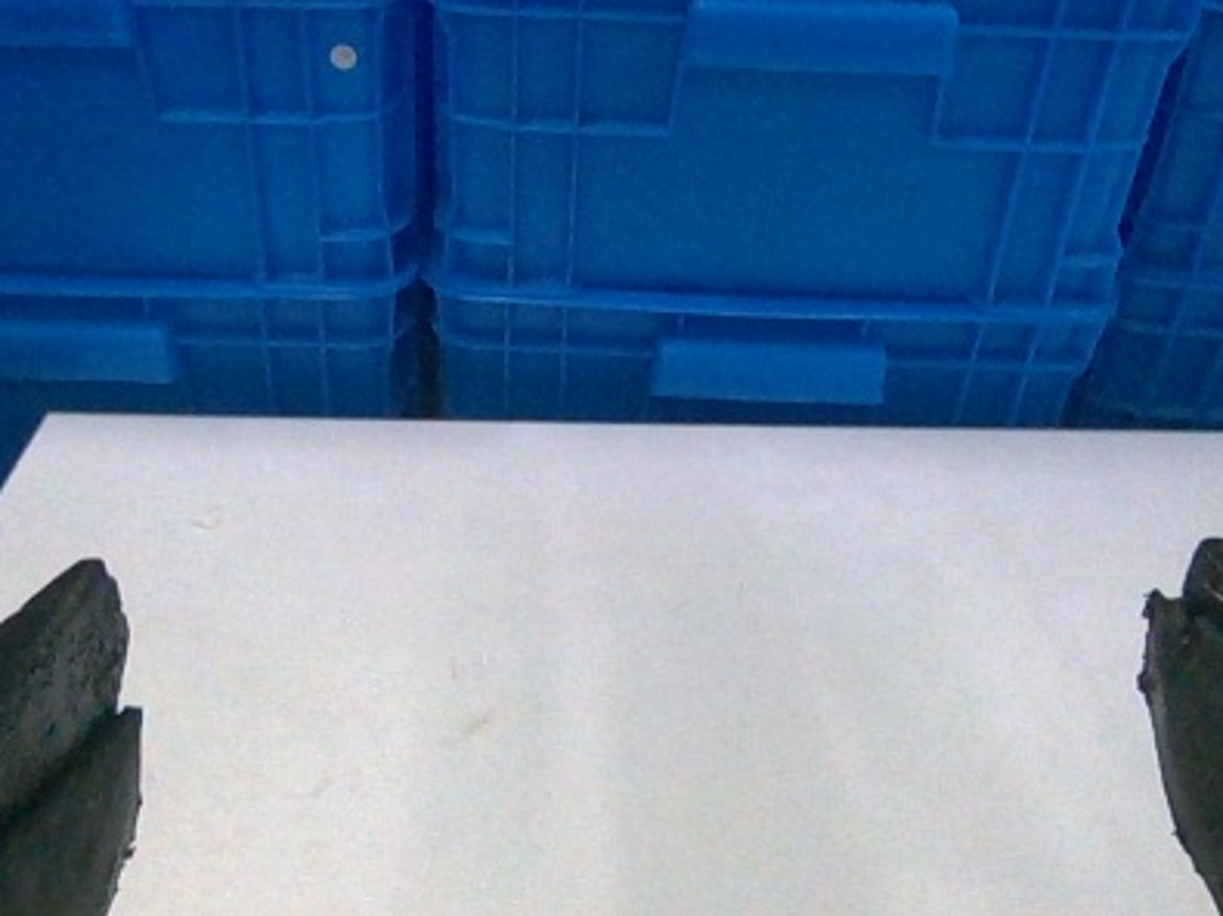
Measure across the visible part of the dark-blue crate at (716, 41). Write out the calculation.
Actual span ~ 29.9 cm
Endpoints: (436, 29), (1172, 61)
Span in the image = sqrt((1172 - 436)**2 + (61 - 29)**2) = 737 px
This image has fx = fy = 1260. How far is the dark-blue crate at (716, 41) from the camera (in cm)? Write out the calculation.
Depth = focal length * actual span / span in the image = 1260 * 29.9 / 737 = 51.1 cm
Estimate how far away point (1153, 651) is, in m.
0.109
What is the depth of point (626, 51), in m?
0.502
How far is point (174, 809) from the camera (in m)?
0.387
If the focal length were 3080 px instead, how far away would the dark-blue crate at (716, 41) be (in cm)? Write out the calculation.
Depth = focal length * actual span / span in the image = 3080 * 29.9 / 737 = 125.0 cm
